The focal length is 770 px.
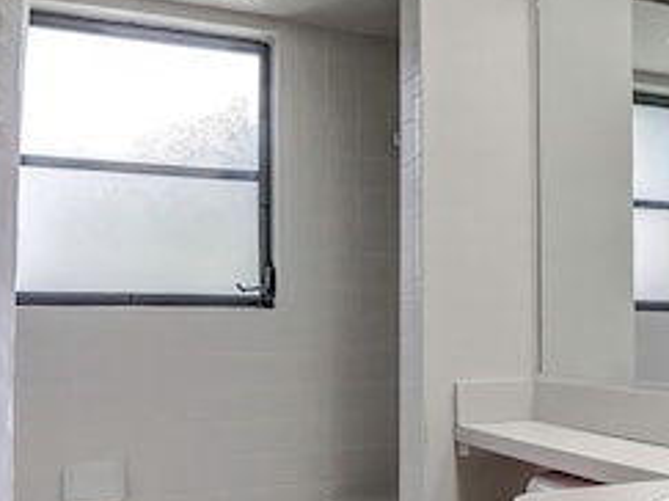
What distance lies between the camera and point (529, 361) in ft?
6.59

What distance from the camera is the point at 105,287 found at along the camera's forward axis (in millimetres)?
2587

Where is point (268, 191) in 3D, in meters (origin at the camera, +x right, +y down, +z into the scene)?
(-0.22, -0.20, 2.75)

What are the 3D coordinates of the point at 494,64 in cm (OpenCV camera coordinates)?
(43, -49, 207)

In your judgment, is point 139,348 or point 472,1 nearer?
point 472,1

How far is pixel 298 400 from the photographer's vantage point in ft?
8.80

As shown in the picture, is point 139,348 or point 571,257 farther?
point 139,348

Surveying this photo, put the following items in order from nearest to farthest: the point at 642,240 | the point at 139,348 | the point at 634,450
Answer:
the point at 634,450 < the point at 642,240 < the point at 139,348

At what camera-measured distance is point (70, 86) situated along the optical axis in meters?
2.61

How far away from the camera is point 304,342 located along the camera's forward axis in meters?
2.71

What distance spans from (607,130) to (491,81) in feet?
1.08

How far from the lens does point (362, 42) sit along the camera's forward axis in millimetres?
2872

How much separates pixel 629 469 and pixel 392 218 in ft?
5.49

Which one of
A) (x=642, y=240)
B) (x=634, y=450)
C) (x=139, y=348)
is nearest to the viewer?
(x=634, y=450)

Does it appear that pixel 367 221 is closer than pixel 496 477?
No

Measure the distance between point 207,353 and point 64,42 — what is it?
3.56ft

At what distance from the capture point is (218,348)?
2.63 metres

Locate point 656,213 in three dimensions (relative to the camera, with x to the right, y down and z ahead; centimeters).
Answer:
(81, -9, 187)

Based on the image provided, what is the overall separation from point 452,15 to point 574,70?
1.14 ft

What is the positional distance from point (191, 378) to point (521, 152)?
130 cm

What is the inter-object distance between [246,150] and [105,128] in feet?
1.49

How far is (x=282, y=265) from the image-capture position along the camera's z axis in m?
2.71

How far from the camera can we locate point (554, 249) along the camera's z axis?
201 cm
